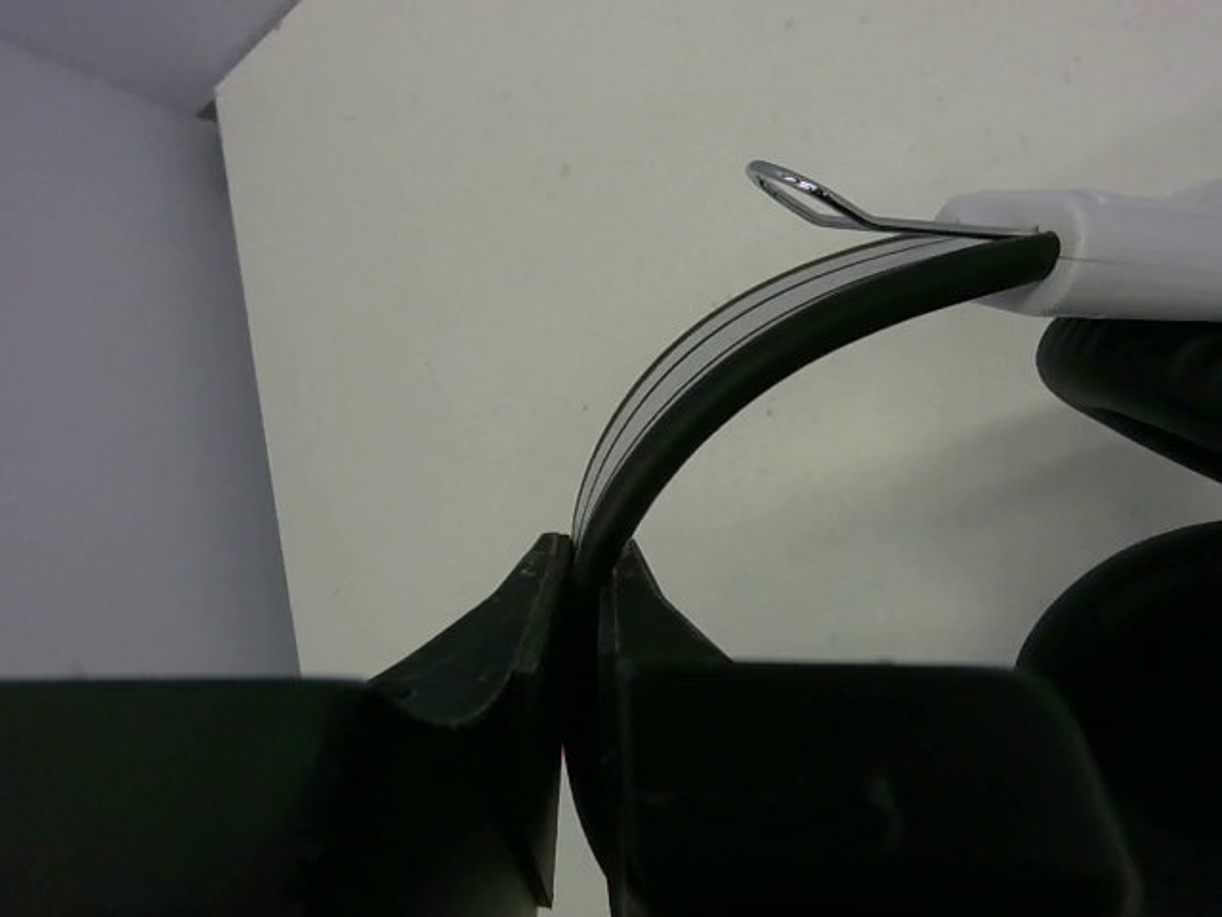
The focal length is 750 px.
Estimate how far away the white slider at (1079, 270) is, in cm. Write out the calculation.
Real span ≈ 1.8 cm
Edge pixels: (1078, 315), (1082, 191)
Span in pixels = √((1082 − 1078)² + (315 − 191)²) = 124 px
Depth = focal length × real span ÷ span in pixels = 750 × 1.8 ÷ 124 = 10.9 cm
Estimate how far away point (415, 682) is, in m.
0.077
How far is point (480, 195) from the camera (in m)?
0.440
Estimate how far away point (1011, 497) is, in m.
0.285
